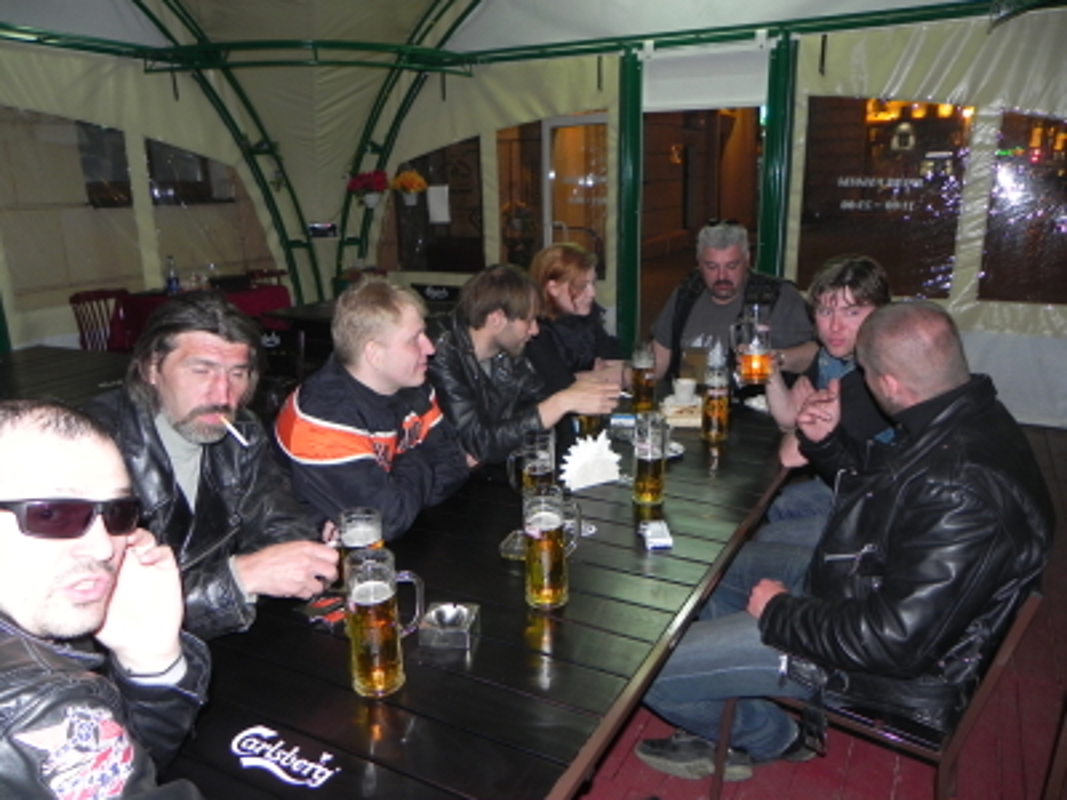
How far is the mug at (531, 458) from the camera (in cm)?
172.5
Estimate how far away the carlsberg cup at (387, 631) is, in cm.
113.5
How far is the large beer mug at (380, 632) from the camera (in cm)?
113.5
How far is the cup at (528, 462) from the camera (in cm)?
172.5
